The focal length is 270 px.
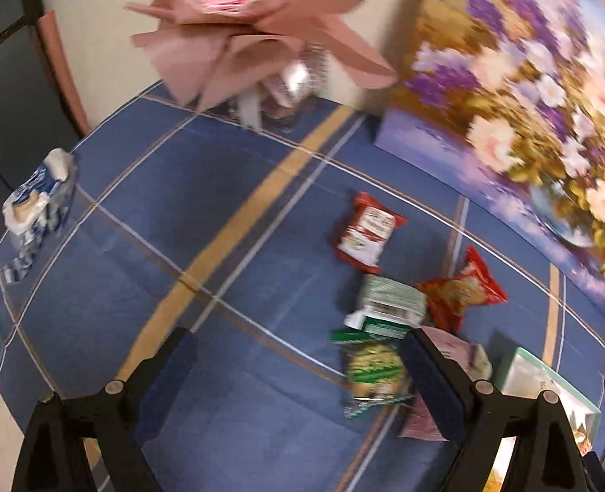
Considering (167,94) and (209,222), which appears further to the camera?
(167,94)

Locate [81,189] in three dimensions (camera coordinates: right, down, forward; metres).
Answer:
(-0.334, -0.090, 0.302)

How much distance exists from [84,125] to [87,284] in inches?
52.44

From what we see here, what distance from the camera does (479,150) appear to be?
28.5cm

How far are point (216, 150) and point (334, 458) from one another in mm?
383

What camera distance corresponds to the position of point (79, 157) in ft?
1.106

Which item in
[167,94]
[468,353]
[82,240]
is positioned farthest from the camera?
[167,94]

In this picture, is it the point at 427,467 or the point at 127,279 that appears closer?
the point at 427,467

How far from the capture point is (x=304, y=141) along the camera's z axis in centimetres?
36.2

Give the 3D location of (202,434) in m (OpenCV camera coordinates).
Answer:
(-0.086, 0.163, 0.181)

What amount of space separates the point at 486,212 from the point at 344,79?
1.004 ft

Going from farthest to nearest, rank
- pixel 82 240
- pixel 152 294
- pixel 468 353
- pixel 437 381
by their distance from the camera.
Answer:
pixel 82 240
pixel 152 294
pixel 468 353
pixel 437 381

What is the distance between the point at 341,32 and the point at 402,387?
34.0 cm

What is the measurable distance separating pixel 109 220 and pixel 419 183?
1.353 feet

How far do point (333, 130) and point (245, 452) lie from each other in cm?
41.5

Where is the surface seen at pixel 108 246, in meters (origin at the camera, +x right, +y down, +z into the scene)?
(-0.229, -0.002, 0.261)

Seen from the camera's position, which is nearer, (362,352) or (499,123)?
(362,352)

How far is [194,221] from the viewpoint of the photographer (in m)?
0.285

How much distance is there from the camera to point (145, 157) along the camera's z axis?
335 mm

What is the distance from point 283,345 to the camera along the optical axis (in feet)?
0.749

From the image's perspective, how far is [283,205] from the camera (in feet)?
0.995

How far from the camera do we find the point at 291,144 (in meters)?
0.357

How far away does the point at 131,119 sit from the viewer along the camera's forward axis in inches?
15.21
